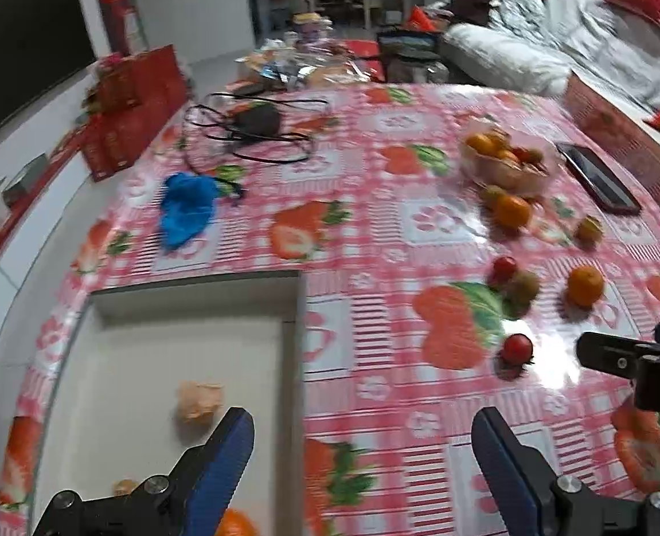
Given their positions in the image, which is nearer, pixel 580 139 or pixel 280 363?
pixel 280 363

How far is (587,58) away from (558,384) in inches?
83.65

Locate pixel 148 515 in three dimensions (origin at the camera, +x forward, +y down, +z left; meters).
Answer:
(0.059, 0.055, 0.045)

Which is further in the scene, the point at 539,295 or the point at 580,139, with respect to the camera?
the point at 580,139

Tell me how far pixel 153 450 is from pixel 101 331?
13.8 centimetres

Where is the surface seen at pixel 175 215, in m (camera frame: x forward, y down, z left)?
(0.372, -0.063, 0.175)

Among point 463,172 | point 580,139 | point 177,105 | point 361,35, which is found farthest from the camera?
point 361,35

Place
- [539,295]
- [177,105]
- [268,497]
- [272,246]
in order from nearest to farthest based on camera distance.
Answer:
1. [268,497]
2. [539,295]
3. [272,246]
4. [177,105]

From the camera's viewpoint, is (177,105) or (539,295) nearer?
(539,295)

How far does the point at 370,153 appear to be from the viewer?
429 mm

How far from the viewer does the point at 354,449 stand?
0.192m

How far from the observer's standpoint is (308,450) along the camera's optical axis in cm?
19.6

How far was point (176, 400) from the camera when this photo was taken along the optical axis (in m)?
0.226

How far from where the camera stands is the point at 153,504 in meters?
0.063

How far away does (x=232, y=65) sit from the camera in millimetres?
3322

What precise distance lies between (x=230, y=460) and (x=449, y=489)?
0.470ft

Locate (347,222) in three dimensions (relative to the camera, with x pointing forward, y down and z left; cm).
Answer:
(33.9, -4.4, -1.6)

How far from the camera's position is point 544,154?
0.352m

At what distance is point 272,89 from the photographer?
2.909ft

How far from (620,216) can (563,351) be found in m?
0.246

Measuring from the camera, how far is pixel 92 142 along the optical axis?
1.683 m

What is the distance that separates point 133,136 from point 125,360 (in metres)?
2.128

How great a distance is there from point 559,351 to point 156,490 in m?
0.264
